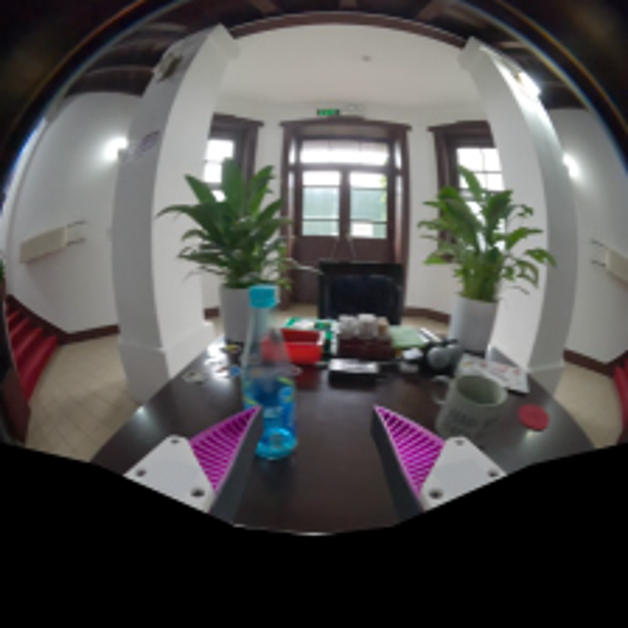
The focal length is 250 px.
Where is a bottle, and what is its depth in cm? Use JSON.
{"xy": [267, 371], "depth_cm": 22.6}
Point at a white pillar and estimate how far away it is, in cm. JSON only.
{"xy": [164, 329], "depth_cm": 112.8}
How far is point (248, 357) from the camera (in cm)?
23.0
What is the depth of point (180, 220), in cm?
113.1
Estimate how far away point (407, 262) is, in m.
3.355
